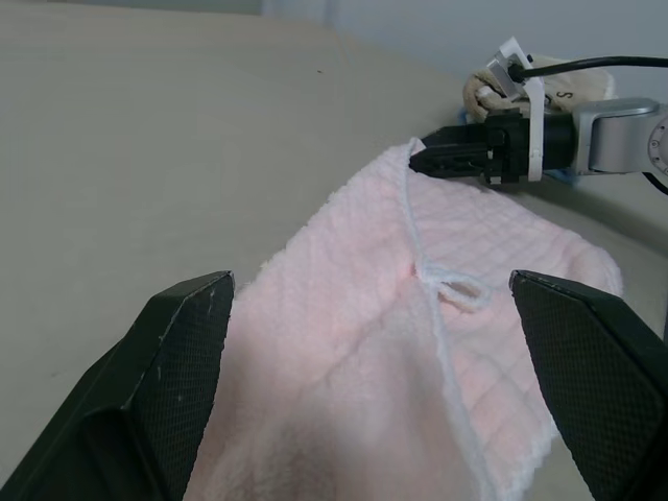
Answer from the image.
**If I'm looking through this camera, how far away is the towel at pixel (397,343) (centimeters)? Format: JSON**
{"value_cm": 18.6}

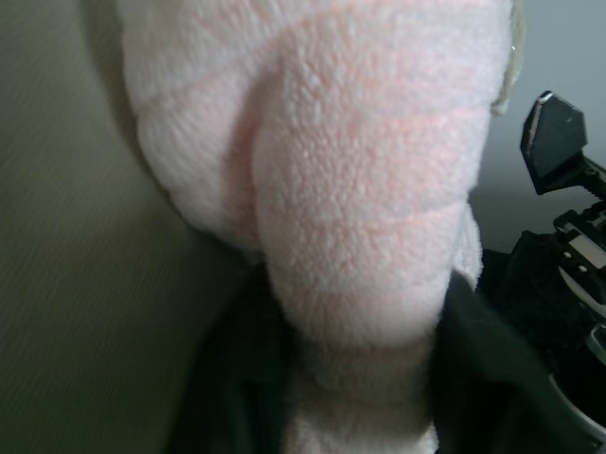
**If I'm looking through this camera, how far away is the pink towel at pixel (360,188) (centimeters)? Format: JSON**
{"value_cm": 5.5}

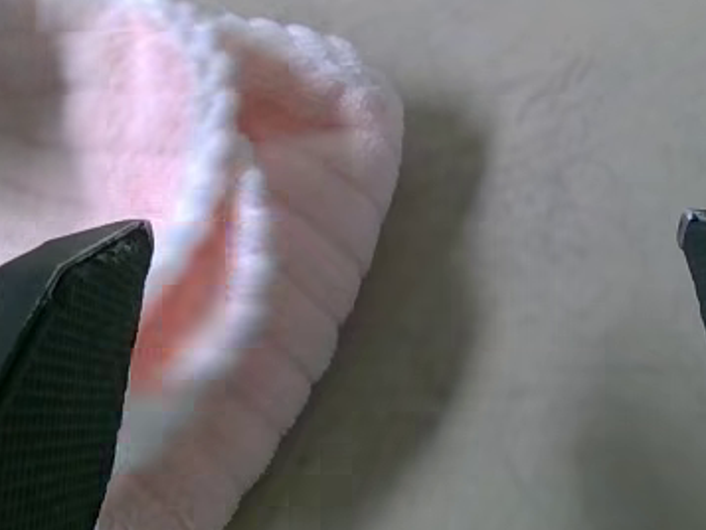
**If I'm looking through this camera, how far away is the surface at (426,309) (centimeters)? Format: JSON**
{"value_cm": 16.5}

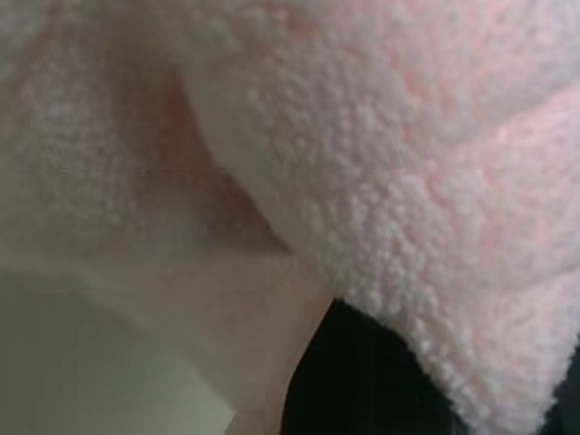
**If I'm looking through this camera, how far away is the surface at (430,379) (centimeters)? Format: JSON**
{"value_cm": 6.2}

